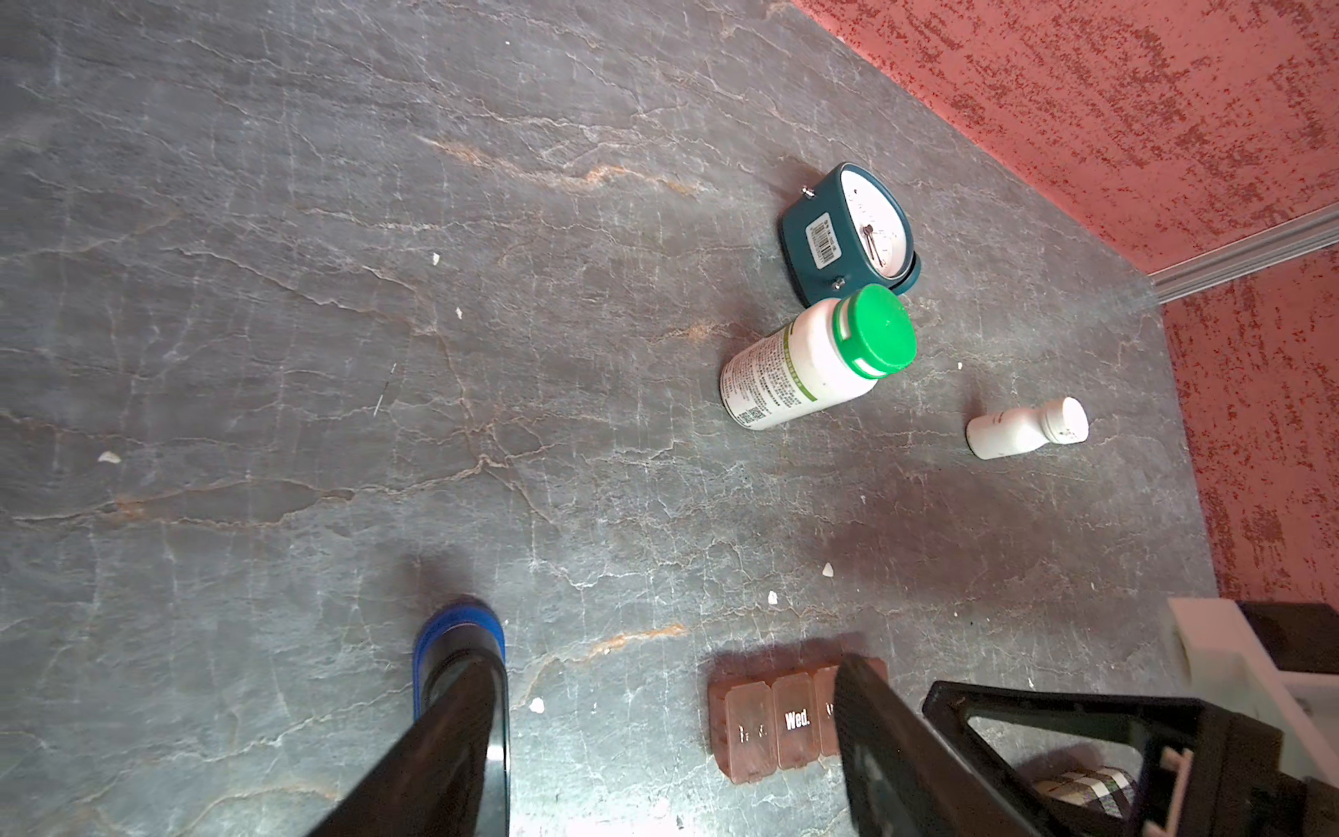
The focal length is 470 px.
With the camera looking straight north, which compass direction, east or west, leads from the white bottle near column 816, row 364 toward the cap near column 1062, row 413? east
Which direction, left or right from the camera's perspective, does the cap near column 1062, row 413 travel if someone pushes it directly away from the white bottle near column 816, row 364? right
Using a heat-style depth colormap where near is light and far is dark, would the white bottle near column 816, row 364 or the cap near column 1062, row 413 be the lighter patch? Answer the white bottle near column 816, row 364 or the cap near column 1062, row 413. the white bottle
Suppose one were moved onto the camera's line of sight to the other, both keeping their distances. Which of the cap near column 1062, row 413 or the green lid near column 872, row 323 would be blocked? the cap
